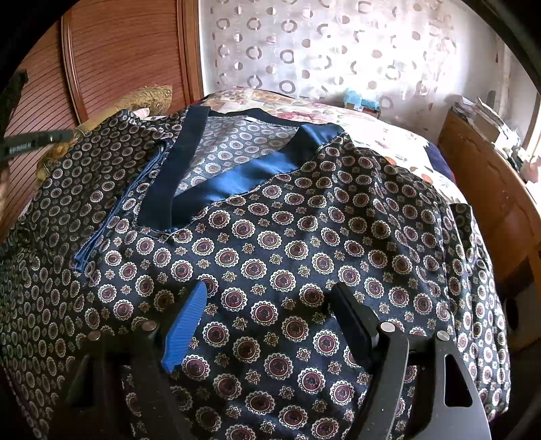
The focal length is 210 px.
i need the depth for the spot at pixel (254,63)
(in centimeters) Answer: 149.0 centimeters
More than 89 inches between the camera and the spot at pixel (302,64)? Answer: No
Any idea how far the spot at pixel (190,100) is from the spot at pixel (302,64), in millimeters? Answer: 1062 millimeters
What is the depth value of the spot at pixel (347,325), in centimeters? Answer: 8.9 centimeters
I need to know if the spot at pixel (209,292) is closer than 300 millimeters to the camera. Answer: Yes
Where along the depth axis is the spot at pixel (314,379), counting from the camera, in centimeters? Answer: 9.9 centimeters
